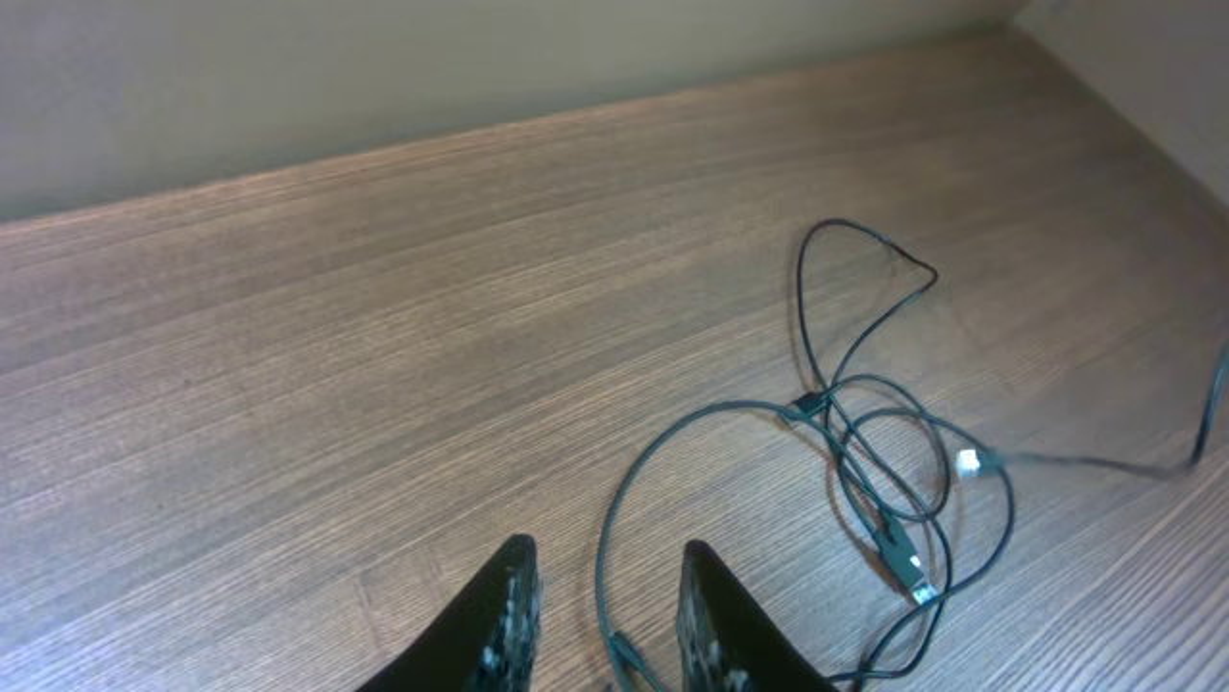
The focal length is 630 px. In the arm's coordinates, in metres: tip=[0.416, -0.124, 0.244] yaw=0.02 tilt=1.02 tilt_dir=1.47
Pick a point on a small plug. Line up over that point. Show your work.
Small plug: at (897, 554)
Going straight down, the gripper lands at: (511, 678)
Error right in the picture ≈ 0.234 m
Error up in the picture ≈ 0.074 m
Picture right, in the arm's axes = (cos(yaw), sin(yaw)) = (cos(0.02), sin(0.02)) = (1.000, 0.020)
Picture up, in the arm's axes = (-sin(yaw), cos(yaw)) = (-0.020, 1.000)
Move = error right × picture right + error up × picture up = 0.234 × (1.000, 0.020) + 0.074 × (-0.020, 1.000) = (0.233, 0.079) m
Goal = tip + move = (0.416, -0.124) + (0.233, 0.079) = (0.649, -0.045) m
Length of the move = √(0.233² + 0.079²) = 0.246 m
Lined up before moving (within 0.02 m)? 0.246 ≥ 0.02, so no
